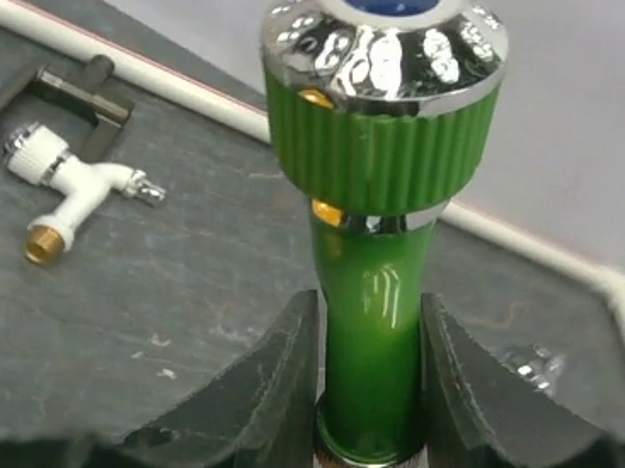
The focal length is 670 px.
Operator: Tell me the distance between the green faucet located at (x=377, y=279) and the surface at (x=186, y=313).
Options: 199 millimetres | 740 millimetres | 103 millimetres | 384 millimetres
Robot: 384 millimetres
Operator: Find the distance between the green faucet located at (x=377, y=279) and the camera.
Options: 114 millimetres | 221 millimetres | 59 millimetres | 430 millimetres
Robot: 114 millimetres
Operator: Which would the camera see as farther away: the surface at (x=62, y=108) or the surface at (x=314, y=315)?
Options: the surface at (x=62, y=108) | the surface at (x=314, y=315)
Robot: the surface at (x=62, y=108)
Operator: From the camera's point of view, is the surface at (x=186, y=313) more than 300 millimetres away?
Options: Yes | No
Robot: Yes
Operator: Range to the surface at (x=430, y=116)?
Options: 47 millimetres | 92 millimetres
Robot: 92 millimetres
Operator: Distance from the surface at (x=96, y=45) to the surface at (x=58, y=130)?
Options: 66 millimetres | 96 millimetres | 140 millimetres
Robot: 96 millimetres
